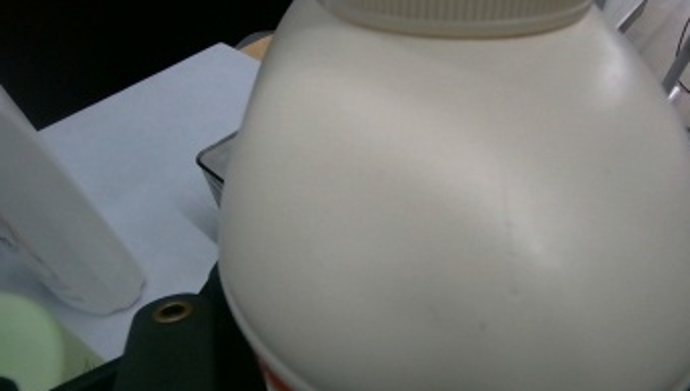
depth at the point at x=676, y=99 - 1474 mm.
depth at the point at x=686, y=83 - 1524 mm.
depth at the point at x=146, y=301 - 358 mm.
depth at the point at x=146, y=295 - 362 mm.
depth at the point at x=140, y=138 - 496 mm.
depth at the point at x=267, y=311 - 65 mm.
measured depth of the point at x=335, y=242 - 61 mm.
